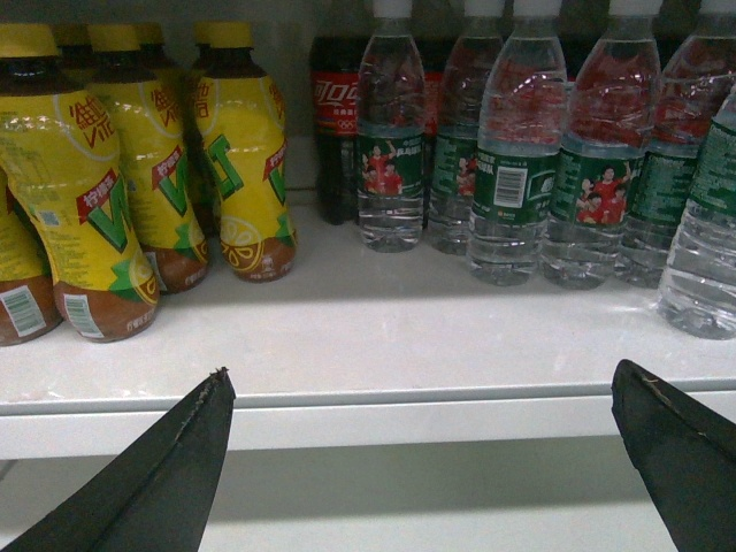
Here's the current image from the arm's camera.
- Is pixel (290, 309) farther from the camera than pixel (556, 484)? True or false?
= false
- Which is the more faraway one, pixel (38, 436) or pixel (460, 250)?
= pixel (460, 250)
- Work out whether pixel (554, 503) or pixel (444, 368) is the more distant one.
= pixel (554, 503)
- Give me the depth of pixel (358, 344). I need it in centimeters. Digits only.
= 33.9
